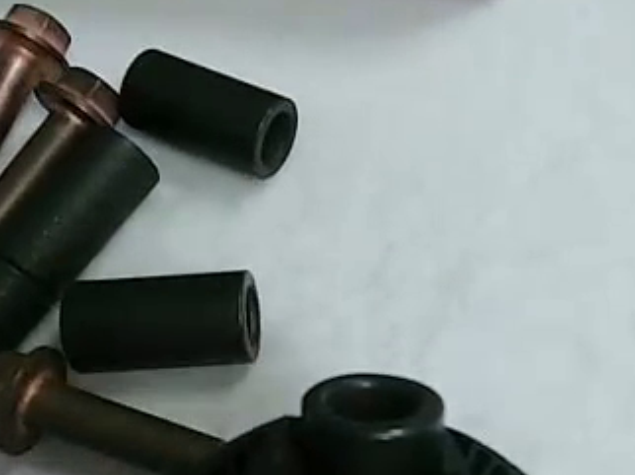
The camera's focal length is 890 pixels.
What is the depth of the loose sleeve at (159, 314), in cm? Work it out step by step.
Real span ~ 1.7 cm
Edges: (157, 277), (163, 368)
Span in the image = sqrt((163 - 157)**2 + (368 - 277)**2) = 91 px
Depth = focal length * real span / span in the image = 890 * 1.7 / 91 = 16.6 cm
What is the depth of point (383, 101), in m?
0.205
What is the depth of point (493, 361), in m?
0.176
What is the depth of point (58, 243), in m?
0.174
